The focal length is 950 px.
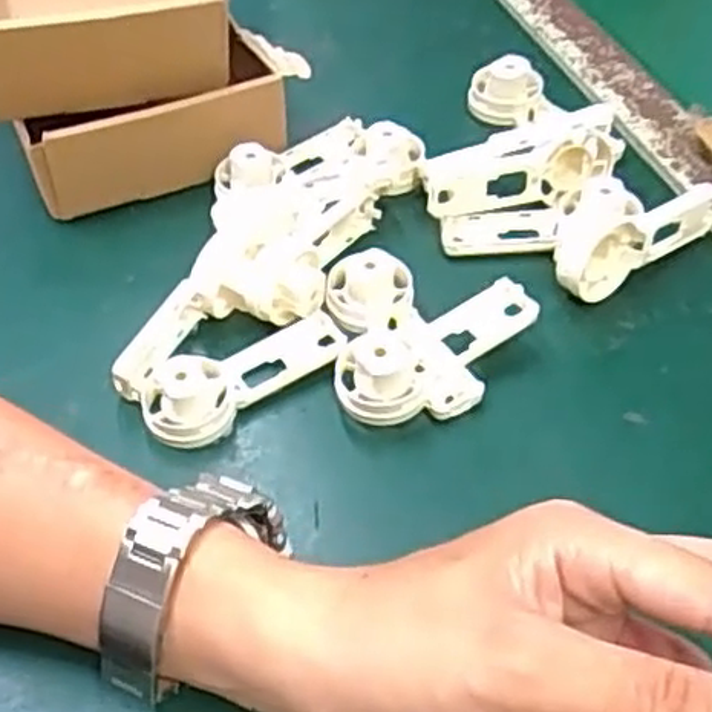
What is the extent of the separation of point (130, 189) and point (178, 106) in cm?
5.1

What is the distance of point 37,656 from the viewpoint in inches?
13.08

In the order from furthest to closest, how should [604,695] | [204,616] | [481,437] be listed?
[481,437] → [204,616] → [604,695]

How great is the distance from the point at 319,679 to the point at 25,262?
1.066ft

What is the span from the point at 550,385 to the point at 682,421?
0.054 meters

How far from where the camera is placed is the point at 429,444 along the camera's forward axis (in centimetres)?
41.0

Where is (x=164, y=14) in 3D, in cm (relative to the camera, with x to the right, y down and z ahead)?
(-9.1, -16.1, 44.6)

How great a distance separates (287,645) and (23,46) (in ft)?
1.038

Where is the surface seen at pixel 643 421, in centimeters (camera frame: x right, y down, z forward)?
(11.8, 2.8, 41.3)

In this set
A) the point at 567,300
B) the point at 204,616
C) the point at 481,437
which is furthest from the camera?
the point at 567,300

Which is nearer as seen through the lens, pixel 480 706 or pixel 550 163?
pixel 480 706

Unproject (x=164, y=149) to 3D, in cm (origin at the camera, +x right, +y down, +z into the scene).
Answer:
(-9.8, -10.6, 48.2)

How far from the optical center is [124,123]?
0.464 metres

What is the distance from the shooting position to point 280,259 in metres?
0.434

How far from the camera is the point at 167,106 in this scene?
471 millimetres

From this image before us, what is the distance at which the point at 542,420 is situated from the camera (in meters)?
0.413

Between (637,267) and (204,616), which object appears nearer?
(204,616)

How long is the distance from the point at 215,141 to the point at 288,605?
11.43 inches

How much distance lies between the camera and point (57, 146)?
45.8cm

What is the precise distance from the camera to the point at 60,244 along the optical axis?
1.609ft

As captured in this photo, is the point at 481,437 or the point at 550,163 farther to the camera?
the point at 550,163

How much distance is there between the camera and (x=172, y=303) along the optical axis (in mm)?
414

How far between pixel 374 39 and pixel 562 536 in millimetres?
437
